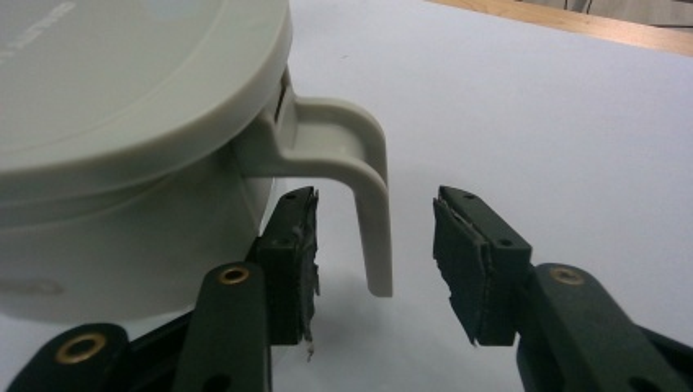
the point at 486,115 depth value - 0.228m
distance camera to the point at 357,59 - 0.279m
the point at 391,147 farther than the point at 409,340 by - 0.073m
the point at 247,273 depth from viewpoint - 0.069m
the point at 381,293 distance from viewpoint - 0.123m
3D dist the point at 409,340 to the point at 247,273 - 0.092m
the point at 587,100 depth from viewpoint - 0.235m
line length the point at 357,59 to the point at 391,147 - 0.106m
